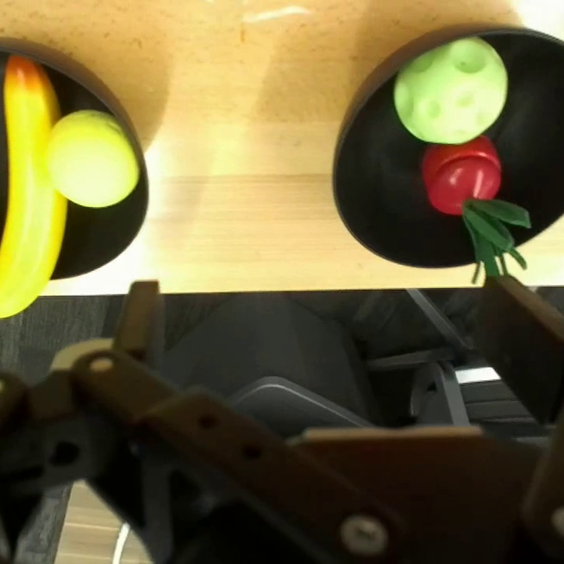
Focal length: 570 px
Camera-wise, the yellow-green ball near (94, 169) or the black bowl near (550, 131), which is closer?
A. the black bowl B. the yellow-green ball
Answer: B
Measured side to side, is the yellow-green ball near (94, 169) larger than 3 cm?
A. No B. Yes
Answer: B
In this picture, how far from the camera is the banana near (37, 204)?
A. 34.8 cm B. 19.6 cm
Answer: A
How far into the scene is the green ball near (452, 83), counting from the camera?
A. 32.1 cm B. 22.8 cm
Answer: A
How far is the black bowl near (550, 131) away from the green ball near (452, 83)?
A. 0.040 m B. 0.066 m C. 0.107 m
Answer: C
